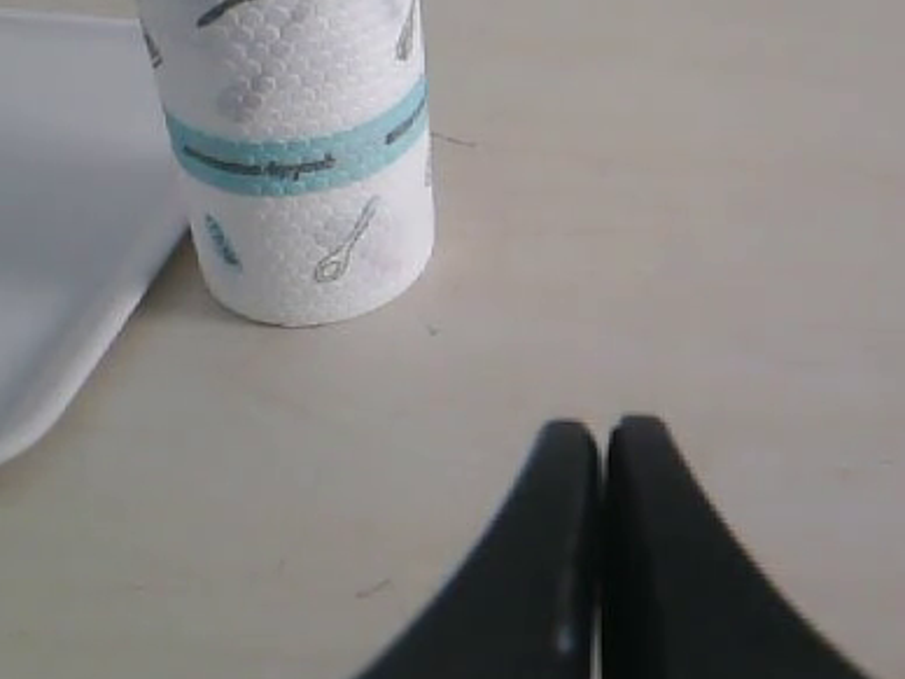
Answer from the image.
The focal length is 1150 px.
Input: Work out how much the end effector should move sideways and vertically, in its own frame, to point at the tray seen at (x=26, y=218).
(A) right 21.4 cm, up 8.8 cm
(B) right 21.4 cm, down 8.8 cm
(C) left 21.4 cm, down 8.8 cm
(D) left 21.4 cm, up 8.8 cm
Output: (C)
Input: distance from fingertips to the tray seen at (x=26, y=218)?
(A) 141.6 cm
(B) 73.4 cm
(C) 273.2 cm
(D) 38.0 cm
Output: (D)
